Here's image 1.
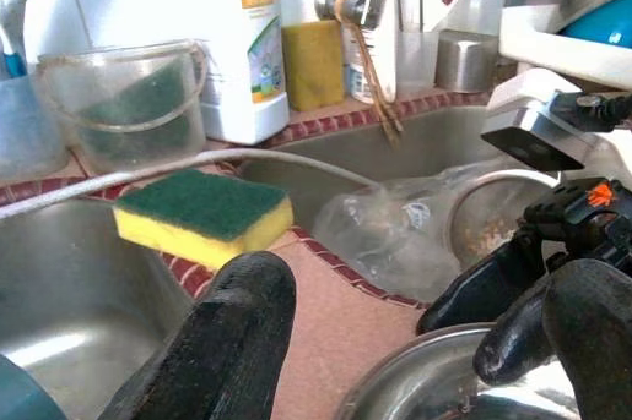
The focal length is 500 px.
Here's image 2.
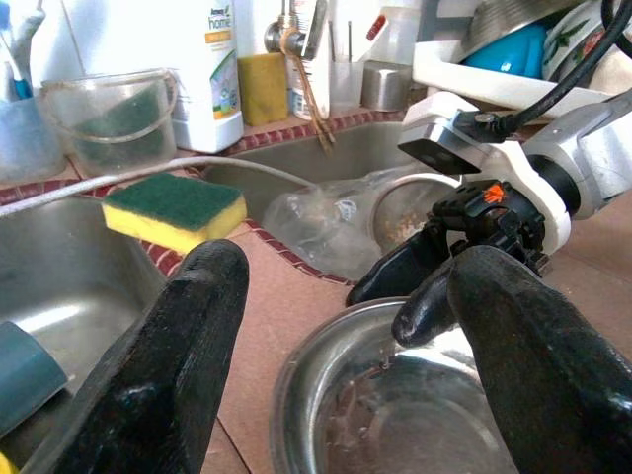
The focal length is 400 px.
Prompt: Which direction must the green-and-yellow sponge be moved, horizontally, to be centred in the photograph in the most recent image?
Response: right

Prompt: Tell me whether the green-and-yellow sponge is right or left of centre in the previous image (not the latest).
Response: left

